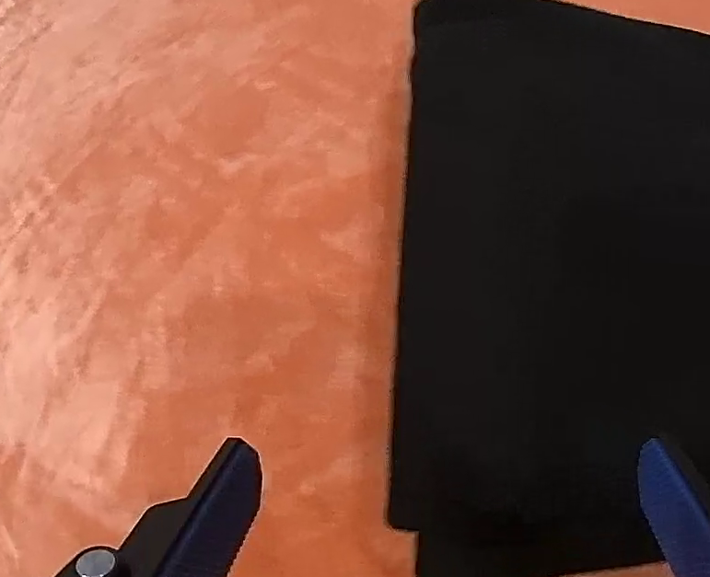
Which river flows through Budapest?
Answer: The Danube
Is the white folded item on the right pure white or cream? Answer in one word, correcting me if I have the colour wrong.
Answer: Black
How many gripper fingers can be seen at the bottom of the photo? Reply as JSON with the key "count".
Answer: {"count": 2}
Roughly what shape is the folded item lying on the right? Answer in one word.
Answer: Rectangular
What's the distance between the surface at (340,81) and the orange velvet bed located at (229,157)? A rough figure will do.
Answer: 7 centimetres
